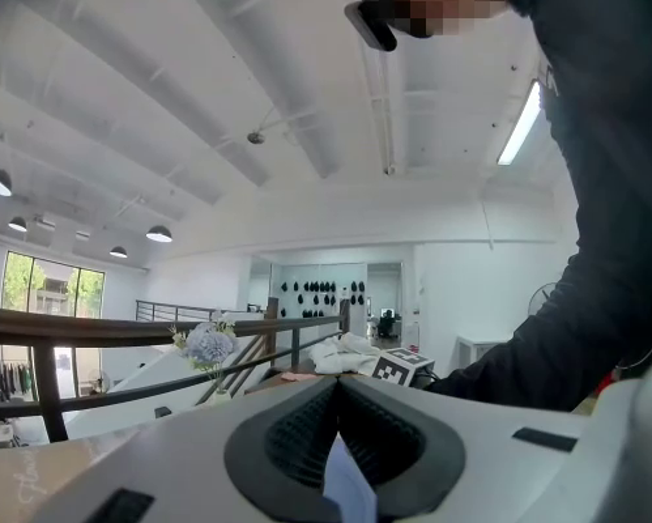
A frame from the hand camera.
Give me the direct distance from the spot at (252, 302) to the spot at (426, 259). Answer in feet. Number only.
14.4
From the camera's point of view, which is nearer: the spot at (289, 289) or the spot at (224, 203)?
spot at (224, 203)
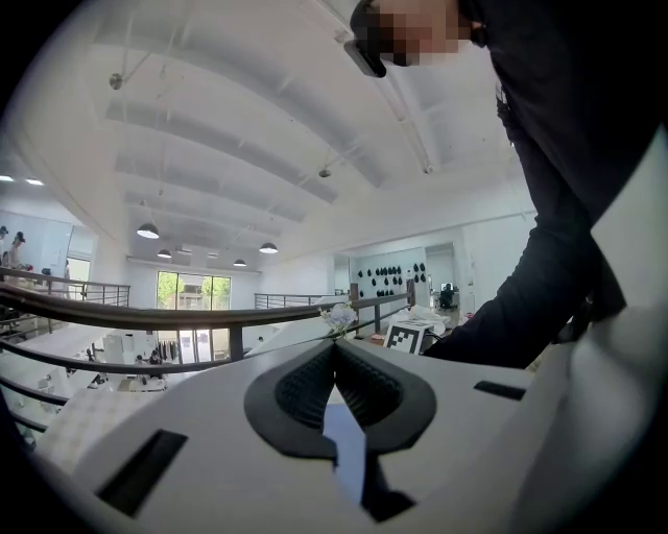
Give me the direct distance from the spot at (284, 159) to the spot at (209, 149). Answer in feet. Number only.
5.0
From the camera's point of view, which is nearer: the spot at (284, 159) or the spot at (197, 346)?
spot at (284, 159)
